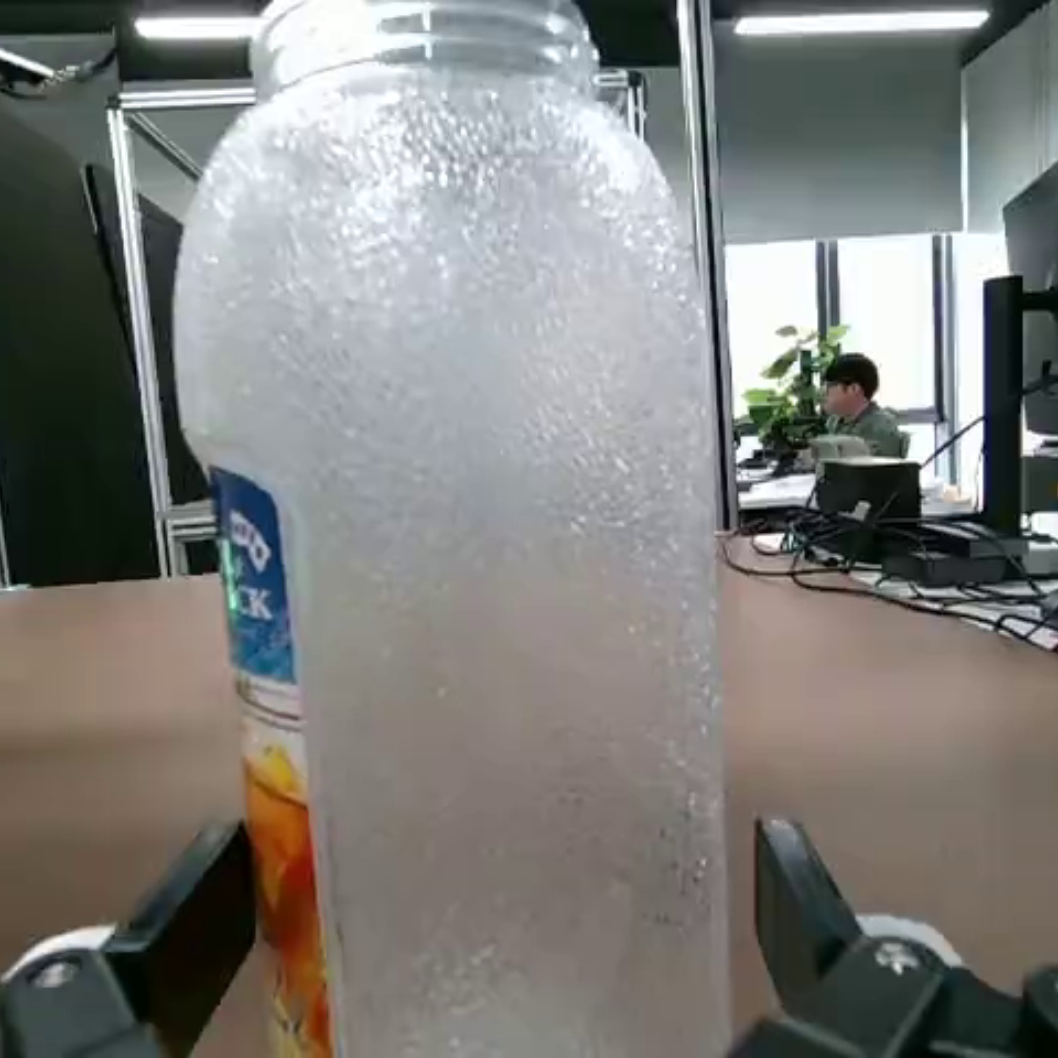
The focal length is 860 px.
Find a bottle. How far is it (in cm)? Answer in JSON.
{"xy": [446, 375], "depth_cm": 10.8}
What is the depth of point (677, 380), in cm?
12.2
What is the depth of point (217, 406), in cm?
11.3
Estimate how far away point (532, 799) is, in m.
0.119
